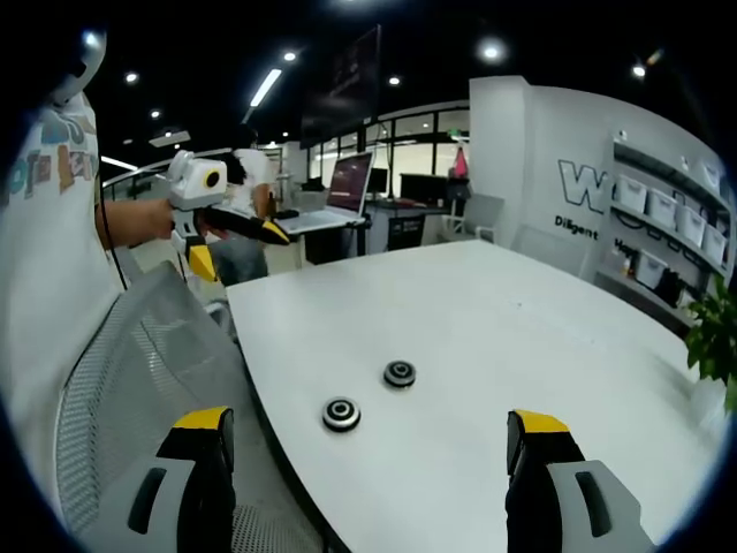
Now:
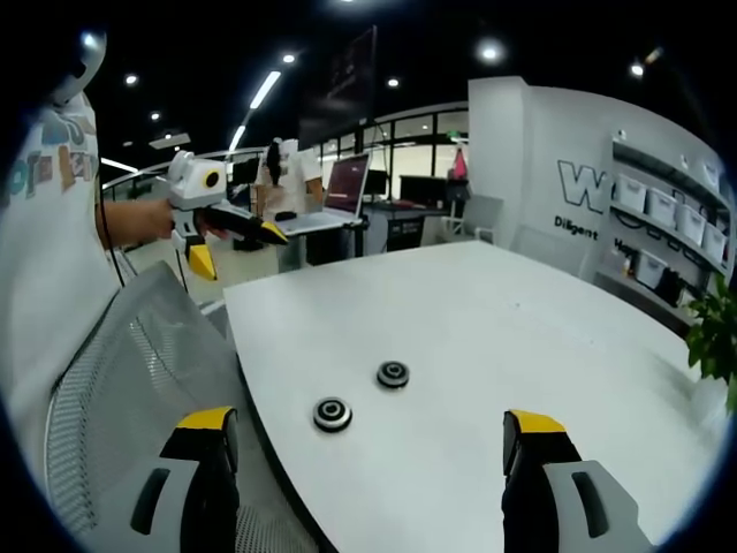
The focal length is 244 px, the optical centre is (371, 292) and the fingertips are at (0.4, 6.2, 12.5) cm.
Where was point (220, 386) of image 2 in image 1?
[223, 385]
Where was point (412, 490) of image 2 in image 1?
[420, 488]
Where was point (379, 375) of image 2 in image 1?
[386, 374]
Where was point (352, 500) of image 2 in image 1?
[362, 499]
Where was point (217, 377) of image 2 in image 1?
[219, 376]
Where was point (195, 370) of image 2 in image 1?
[197, 369]
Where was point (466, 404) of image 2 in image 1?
[471, 404]
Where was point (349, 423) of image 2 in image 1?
[357, 423]
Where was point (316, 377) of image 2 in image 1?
[321, 377]
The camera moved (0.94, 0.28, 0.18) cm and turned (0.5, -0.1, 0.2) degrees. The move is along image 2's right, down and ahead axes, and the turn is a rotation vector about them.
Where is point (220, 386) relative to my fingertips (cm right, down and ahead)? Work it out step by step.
In image 1: (223, 385)
Lens distortion: too large to triangulate
Depth ≈ 25.2 cm
Right of the camera ≈ -19.3 cm
Down from the camera ≈ 12.0 cm
From the fingertips = (right, down, depth) - fingertips = (-19.3, 12.0, 25.2) - (0.4, 6.2, 12.5) = (-19.7, 5.8, 12.7) cm
Is that point where the fingertips would close? no
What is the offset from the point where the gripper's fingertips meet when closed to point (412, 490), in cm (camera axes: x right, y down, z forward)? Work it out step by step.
In image 1: (420, 488)
Lens distortion: too large to triangulate
Depth ≈ 17.7 cm
Right of the camera ≈ 4.0 cm
Down from the camera ≈ 19.2 cm
From the fingertips = (right, down, depth) - fingertips = (4.0, 19.2, 17.7) - (0.4, 6.2, 12.5) = (3.6, 13.0, 5.2) cm
Is that point where the fingertips would close? no
